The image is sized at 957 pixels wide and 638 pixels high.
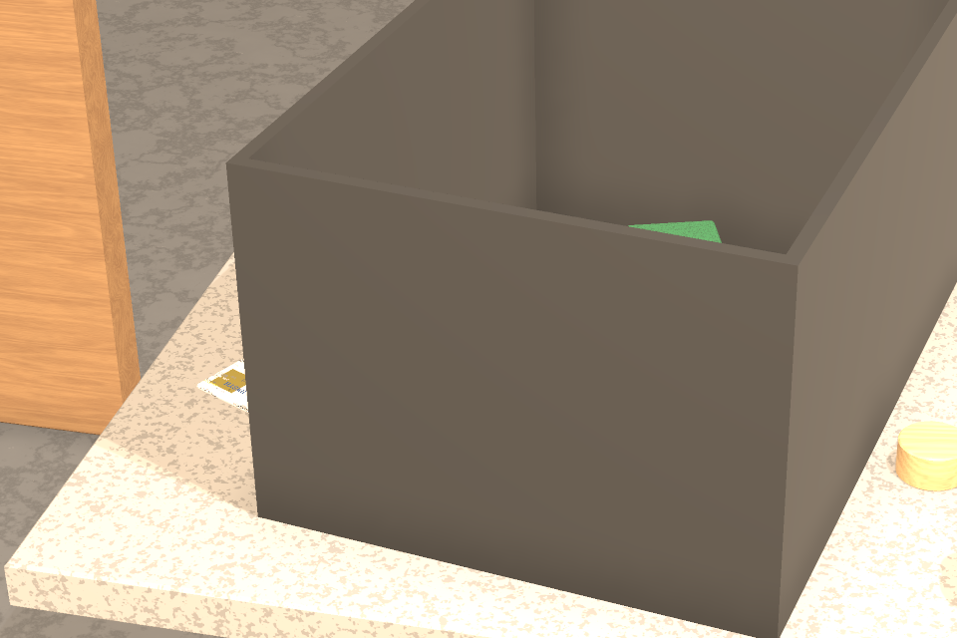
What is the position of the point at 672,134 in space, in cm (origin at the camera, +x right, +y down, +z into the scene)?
(12.8, -12.2, 147.7)

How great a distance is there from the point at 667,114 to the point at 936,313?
0.723ft

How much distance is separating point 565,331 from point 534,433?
66 mm

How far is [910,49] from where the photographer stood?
1.380 metres

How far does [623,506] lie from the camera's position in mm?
1137

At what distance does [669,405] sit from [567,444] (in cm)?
6.5

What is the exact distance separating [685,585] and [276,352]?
9.70 inches

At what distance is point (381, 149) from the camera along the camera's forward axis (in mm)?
1288

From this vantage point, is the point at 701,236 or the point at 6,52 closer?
the point at 701,236

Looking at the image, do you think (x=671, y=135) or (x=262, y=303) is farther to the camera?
(x=671, y=135)

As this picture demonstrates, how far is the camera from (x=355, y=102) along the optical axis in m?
1.244

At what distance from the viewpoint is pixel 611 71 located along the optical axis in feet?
4.830

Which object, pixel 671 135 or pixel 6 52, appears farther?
pixel 6 52

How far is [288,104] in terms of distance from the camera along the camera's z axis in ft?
10.827

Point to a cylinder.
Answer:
(928, 456)

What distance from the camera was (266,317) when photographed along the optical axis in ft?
3.846

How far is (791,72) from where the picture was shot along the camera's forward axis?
1.420 m

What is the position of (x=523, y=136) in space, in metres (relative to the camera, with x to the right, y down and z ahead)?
(0.030, -0.123, 1.499)
